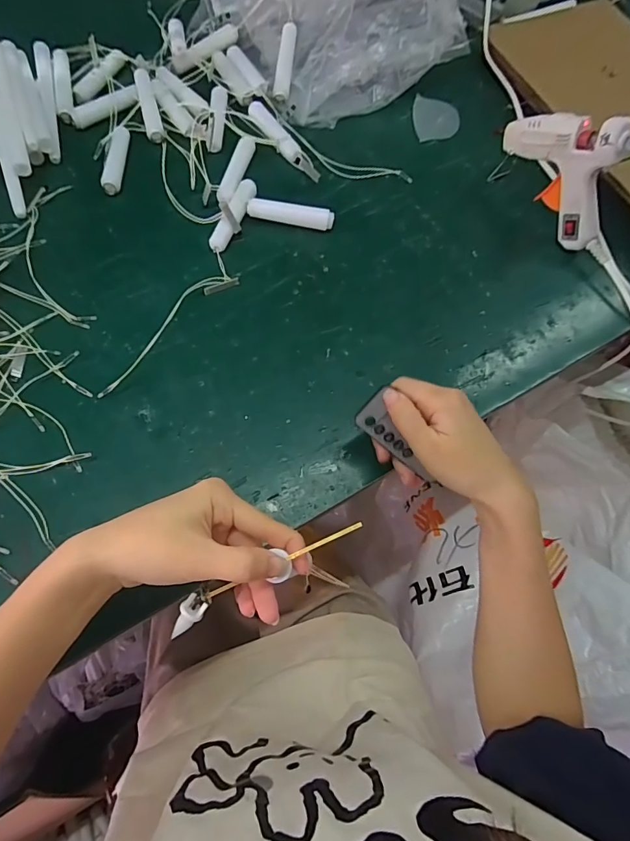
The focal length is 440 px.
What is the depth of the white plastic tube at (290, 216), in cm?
46.1
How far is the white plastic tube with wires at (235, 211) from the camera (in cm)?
46.1
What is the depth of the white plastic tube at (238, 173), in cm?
47.9
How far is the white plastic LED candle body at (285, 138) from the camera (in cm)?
49.9
